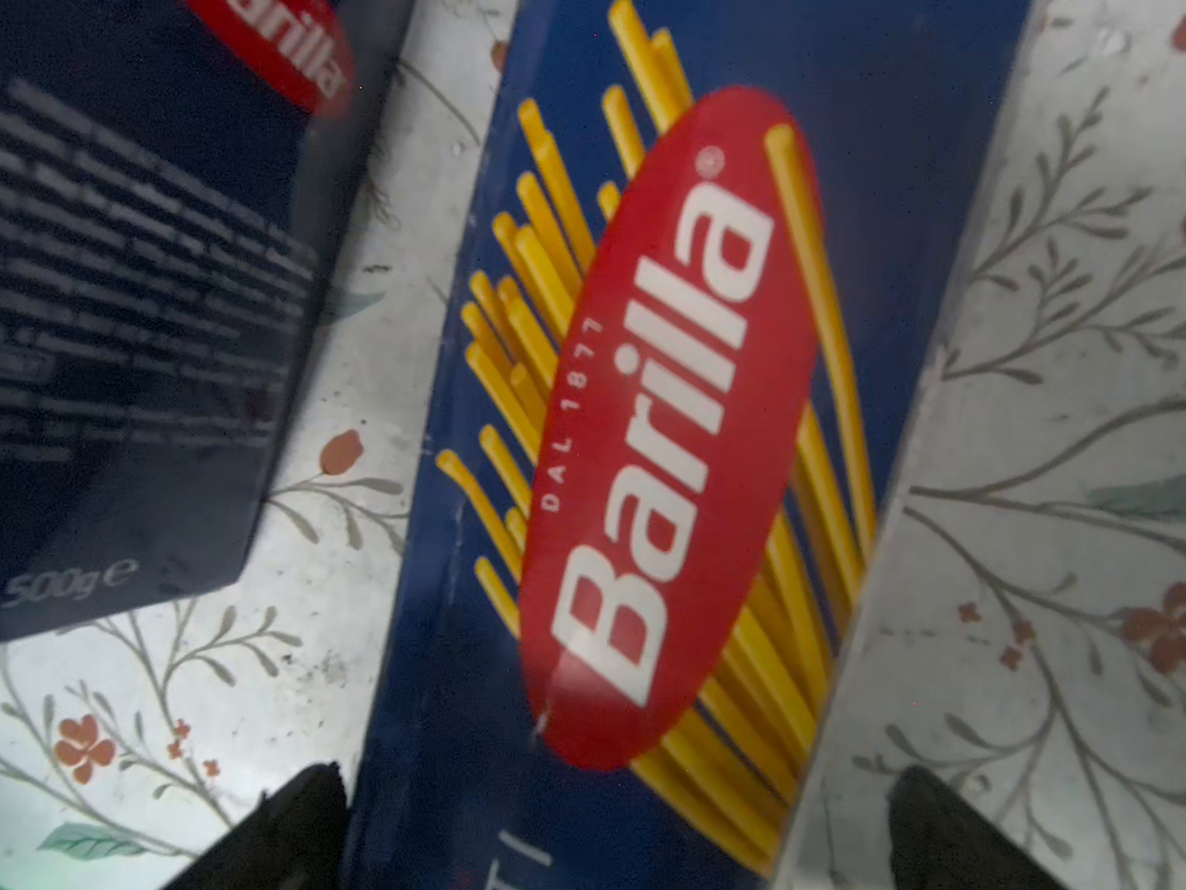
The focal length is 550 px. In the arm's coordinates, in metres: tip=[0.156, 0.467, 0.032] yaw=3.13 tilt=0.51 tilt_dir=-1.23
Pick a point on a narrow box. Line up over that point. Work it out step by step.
Narrow box: pixel (670, 428)
Spot straight below the gripper: (612, 797)
Gap right in the picture ≈ 0.011 m
Gap up in the picture ≈ 0.056 m
Picture right, in the arm's axes = (cos(yaw), sin(yaw)) = (cos(3.13), sin(3.13)) = (-1.000, 0.012)
Picture up, in the arm's axes = (-sin(yaw), cos(yaw)) = (-0.012, -1.000)
Move = gap right * picture right + gap up * picture up = 0.011 * (-1.000, 0.012) + 0.056 * (-0.012, -1.000) = (-0.012, -0.056) m
Goal = tip + move = (0.156, 0.467) + (-0.012, -0.056) = (0.144, 0.411) m
Length of the move = sqrt((-0.012)^2 + (-0.056)^2) = 0.057 m
Lined up before the move (within 0.02 m)? 0.057 >= 0.02, so no
